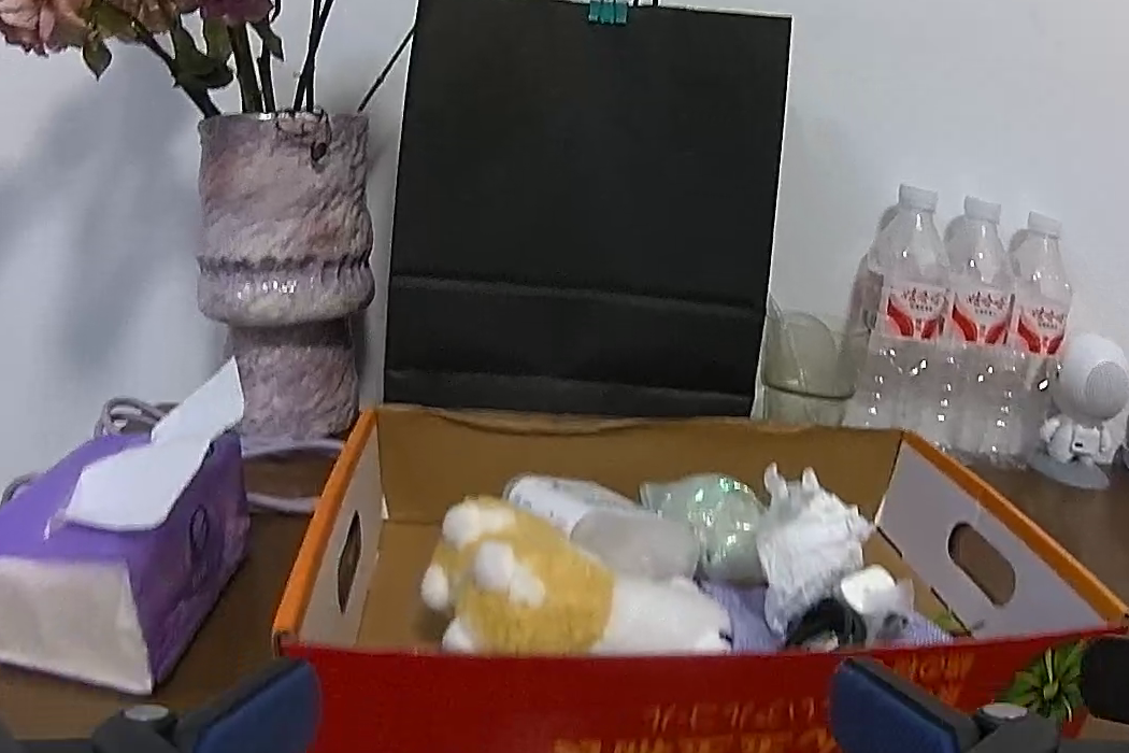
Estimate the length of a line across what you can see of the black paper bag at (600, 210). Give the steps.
Physical size ~ 24.7 cm
Edges: (397, 194), (773, 225)
Apparent size = sqrt((773 - 397)**2 + (225 - 194)**2) = 377 px
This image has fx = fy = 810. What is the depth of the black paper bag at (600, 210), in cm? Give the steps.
Distance from the camera = focal length * physical size / apparent size = 810 * 24.7 / 377 = 53.1 cm
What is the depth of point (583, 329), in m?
0.53
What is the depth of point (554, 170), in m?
0.50
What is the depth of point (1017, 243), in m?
0.60
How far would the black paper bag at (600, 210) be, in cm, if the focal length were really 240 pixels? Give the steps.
Distance from the camera = focal length * physical size / apparent size = 240 * 24.7 / 377 = 15.7 cm
